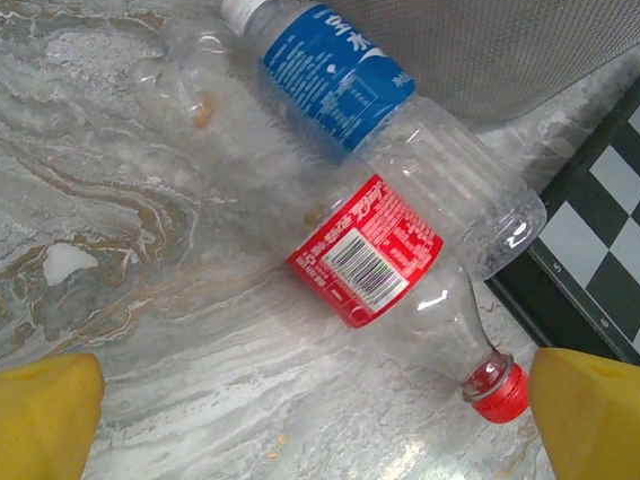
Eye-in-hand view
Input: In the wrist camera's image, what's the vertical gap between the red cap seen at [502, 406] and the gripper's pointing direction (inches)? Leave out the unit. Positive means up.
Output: -4.0
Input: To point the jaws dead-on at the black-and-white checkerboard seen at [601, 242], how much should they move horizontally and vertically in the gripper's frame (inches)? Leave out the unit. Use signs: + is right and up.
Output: [7.0, -2.5]
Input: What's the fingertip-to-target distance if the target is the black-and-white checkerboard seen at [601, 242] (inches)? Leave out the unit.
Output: 9.9
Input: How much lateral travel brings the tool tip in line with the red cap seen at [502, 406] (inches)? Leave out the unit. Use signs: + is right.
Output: 3.5
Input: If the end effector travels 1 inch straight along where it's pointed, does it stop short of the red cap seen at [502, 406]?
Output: Yes.
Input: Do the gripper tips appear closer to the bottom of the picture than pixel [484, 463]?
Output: No.
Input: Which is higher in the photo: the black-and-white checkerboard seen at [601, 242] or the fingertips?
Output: The black-and-white checkerboard seen at [601, 242].
